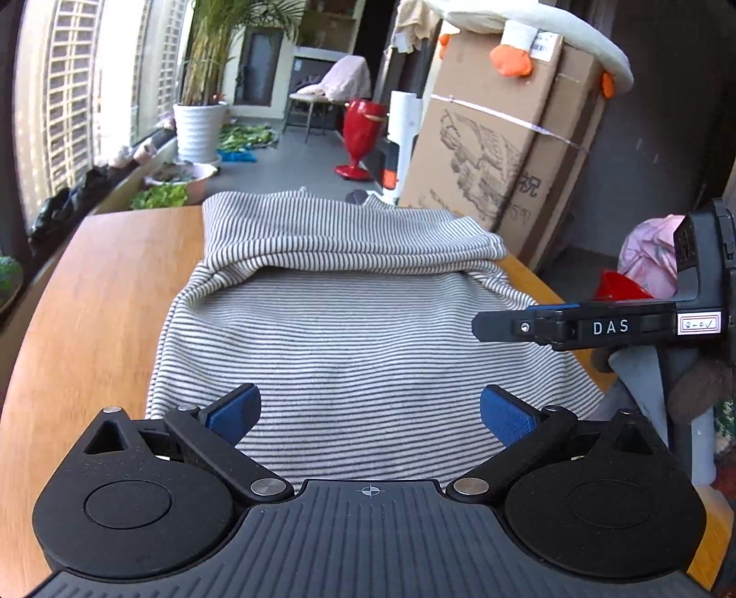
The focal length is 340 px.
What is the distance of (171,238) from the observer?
1.103 ft

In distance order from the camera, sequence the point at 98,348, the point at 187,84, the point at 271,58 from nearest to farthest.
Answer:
the point at 98,348 < the point at 187,84 < the point at 271,58

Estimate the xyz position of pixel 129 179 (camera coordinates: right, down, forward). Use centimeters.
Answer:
(-114.2, -59.4, 126.7)

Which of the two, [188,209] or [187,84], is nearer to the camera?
[188,209]

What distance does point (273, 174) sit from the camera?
6.751ft

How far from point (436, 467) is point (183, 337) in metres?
0.183

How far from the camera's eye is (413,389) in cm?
20.4

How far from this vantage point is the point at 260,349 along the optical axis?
0.217m

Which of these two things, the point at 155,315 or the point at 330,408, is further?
the point at 155,315

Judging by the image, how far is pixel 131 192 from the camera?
1269 millimetres

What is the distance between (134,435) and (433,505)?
0.075 metres

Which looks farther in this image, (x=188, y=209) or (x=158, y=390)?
(x=188, y=209)

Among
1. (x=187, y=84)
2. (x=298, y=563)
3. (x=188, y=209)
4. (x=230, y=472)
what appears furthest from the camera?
(x=187, y=84)

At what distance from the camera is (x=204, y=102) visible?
163.1 centimetres

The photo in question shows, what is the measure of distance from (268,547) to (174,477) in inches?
1.08

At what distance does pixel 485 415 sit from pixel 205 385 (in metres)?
0.157

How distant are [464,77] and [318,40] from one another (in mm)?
3873

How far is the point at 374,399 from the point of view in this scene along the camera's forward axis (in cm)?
19.6

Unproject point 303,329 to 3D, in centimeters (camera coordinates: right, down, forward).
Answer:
(-4.6, 1.8, 23.7)

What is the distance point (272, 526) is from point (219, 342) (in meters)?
0.188

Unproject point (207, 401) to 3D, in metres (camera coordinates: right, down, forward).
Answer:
(-0.094, 0.057, 0.178)

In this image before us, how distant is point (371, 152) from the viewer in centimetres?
212.3

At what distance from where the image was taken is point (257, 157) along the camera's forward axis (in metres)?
2.385
